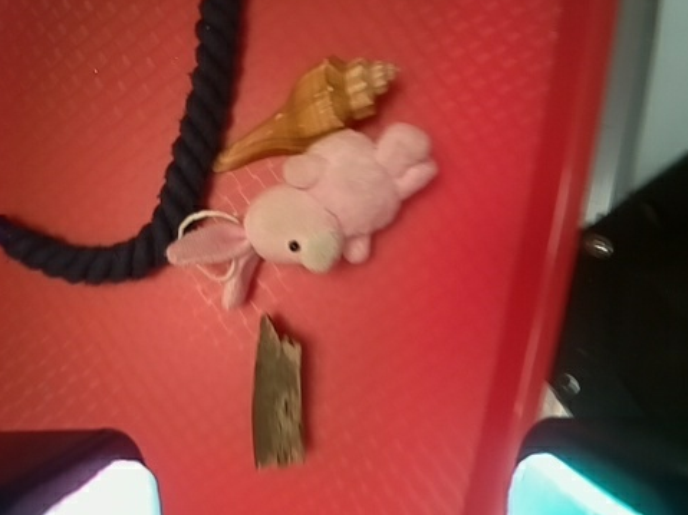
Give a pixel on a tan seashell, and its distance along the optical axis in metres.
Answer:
(313, 108), 0.186 metres

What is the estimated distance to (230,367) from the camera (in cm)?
21.4

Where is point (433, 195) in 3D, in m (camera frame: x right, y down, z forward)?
(0.039, -0.027, 0.212)

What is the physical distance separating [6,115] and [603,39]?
270mm

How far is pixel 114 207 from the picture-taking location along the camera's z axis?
0.699 ft

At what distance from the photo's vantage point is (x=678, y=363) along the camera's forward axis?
17.6 centimetres

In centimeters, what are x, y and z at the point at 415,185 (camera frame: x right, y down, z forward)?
(2.8, -2.8, 18.9)

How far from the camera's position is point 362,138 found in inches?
7.14

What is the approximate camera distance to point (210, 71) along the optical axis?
7.88 inches

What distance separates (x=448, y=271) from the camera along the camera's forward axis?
0.699 feet

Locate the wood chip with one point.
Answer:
(277,393)

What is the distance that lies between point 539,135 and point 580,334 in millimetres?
88

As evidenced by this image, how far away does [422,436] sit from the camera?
0.705ft

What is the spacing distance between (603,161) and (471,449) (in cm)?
14.2

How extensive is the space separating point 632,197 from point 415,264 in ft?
0.319

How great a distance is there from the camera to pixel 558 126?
0.677 feet
